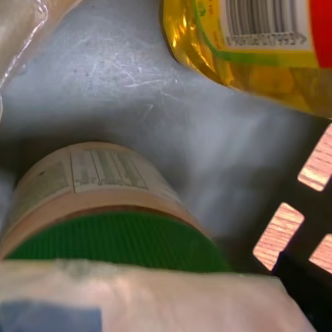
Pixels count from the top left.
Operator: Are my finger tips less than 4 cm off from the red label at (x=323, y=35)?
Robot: no
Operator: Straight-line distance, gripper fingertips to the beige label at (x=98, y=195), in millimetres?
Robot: ~24 mm
